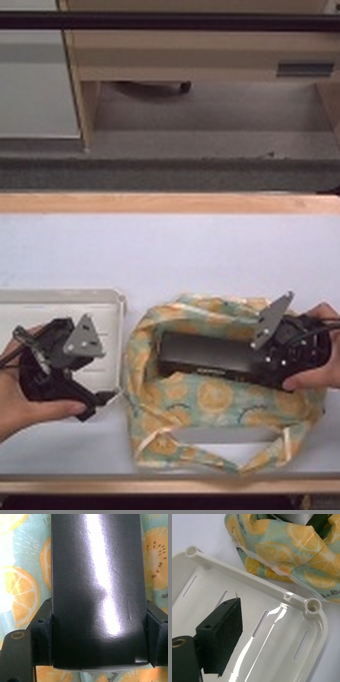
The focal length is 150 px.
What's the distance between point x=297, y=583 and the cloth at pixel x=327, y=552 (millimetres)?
41 millimetres

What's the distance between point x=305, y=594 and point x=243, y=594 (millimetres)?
81 millimetres

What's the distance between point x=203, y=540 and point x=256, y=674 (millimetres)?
208 millimetres

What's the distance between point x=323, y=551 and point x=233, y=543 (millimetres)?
154 millimetres

